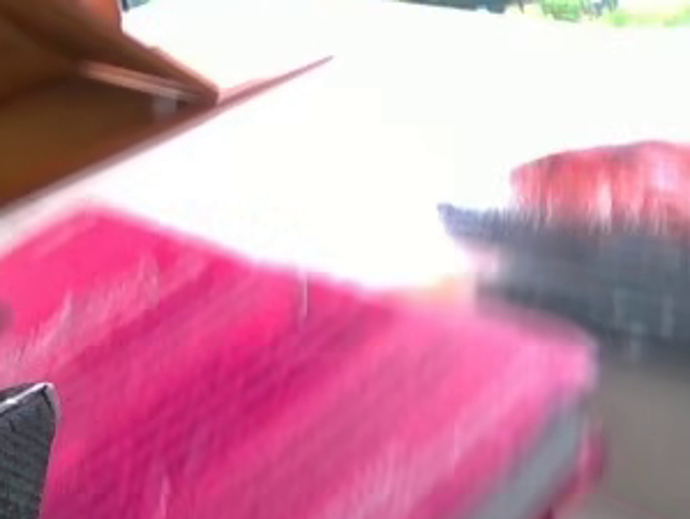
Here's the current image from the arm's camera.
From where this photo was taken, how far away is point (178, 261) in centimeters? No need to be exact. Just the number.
23
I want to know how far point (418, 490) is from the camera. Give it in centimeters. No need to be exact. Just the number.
15
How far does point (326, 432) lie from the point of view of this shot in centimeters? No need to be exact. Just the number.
17
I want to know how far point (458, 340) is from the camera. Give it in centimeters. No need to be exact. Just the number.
18
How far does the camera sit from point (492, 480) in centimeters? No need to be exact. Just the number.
15
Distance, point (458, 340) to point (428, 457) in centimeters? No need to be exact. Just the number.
3
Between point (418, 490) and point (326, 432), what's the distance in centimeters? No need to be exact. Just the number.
2
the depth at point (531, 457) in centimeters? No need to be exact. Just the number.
16
